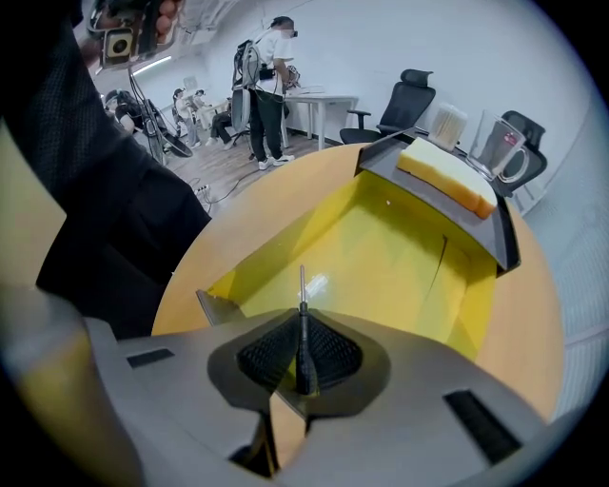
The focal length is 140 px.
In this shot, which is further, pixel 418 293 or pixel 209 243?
pixel 209 243

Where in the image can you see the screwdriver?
(302, 319)

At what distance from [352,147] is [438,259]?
303mm

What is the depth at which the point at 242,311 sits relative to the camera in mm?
129

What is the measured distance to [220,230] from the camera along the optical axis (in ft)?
0.635

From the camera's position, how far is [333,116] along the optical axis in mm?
1564

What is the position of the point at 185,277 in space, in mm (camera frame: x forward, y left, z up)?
(157, 162, -50)

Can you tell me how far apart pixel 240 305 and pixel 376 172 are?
20.2 centimetres

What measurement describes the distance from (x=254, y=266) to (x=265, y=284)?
0.028 metres

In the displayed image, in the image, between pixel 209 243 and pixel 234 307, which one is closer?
pixel 234 307

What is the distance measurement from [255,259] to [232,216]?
11.9 cm

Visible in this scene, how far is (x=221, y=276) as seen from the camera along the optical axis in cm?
15.8

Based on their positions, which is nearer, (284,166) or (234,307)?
(234,307)

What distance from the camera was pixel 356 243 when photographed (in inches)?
6.44

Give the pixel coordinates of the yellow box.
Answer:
(473, 303)

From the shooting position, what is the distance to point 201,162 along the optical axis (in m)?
1.924

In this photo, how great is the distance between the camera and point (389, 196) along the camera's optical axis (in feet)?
0.635

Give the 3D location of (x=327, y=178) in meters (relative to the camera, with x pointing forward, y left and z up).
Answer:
(0.243, -0.040, 0.111)

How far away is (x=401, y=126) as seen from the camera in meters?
0.889
